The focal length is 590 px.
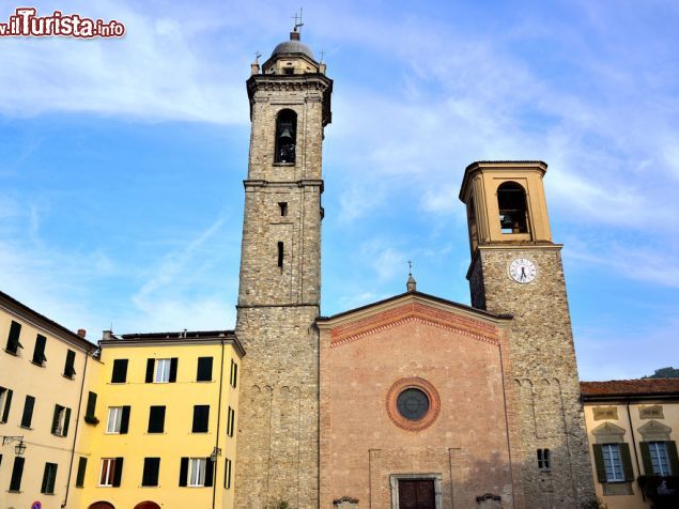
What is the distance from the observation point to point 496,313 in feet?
87.1

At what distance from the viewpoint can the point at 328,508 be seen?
23.4 metres

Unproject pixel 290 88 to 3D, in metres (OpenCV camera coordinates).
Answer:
(-2.69, -9.11, 32.33)

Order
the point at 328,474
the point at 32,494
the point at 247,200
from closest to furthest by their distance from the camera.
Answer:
the point at 32,494
the point at 328,474
the point at 247,200

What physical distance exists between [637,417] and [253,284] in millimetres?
17764

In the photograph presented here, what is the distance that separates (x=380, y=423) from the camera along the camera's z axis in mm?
24755

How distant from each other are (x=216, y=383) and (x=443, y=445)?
966 centimetres

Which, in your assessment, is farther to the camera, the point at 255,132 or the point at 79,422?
the point at 255,132

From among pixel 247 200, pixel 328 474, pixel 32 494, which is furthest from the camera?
pixel 247 200

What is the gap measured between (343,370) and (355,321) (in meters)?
2.26

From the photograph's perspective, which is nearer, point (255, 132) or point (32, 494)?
point (32, 494)

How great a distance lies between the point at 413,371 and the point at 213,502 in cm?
962

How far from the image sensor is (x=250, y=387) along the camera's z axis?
25696 millimetres

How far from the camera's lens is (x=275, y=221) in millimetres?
29059

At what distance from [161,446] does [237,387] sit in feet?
12.8

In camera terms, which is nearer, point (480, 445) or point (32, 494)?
point (32, 494)

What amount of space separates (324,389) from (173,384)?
6253mm

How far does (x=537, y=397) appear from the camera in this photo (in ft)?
82.4

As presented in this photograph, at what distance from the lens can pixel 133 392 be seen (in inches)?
958

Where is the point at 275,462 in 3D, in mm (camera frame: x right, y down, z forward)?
(-2639, 8569, 24315)

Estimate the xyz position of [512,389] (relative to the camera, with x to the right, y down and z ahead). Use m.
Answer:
(7.40, 5.77, 25.02)

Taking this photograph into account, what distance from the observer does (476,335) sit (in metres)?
26.2

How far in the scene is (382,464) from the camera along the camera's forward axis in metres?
24.1
